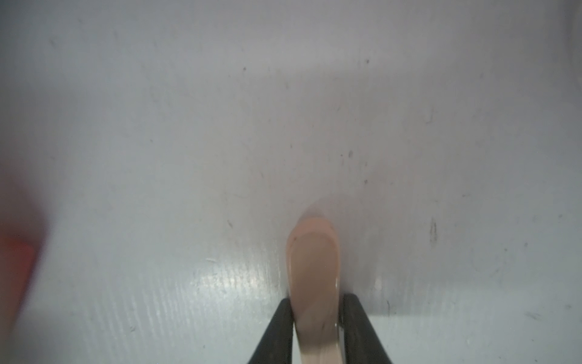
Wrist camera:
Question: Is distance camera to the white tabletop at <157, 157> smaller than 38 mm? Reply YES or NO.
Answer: NO

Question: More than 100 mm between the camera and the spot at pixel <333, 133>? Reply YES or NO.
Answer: NO

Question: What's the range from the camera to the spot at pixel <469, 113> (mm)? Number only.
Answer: 82

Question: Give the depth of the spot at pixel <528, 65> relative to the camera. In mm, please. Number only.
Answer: 78

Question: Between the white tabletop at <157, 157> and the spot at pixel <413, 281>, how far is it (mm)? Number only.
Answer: 125

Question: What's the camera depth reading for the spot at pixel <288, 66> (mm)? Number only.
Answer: 79

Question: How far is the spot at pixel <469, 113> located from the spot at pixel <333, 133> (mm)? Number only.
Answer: 55

